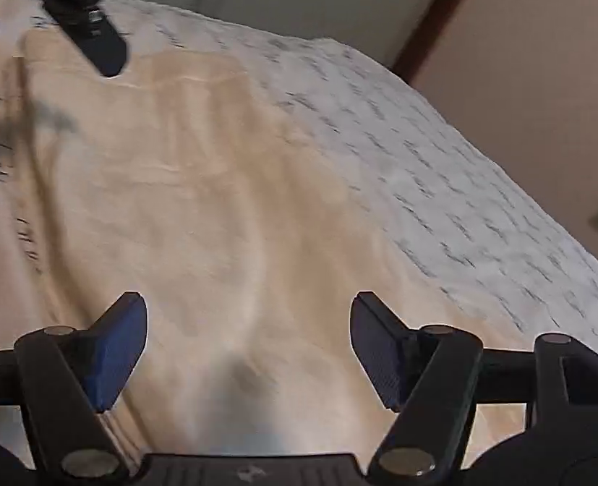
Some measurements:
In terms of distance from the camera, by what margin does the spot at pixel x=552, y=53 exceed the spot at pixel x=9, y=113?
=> 1.10 m
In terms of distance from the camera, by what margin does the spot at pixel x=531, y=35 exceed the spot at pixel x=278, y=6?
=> 0.28 m
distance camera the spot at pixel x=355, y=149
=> 0.53 m
